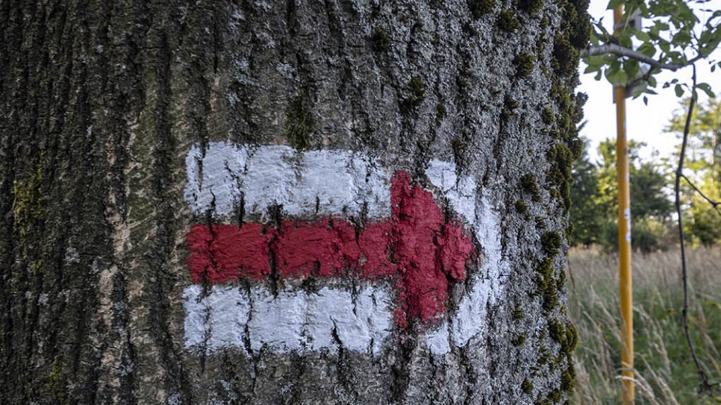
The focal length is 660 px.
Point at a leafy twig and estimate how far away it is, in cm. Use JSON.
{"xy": [680, 224], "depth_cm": 72.3}
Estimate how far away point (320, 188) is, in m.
0.324
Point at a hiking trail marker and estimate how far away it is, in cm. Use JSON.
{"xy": [334, 253], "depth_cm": 32.7}
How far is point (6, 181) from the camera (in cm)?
34.3
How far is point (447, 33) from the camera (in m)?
0.351
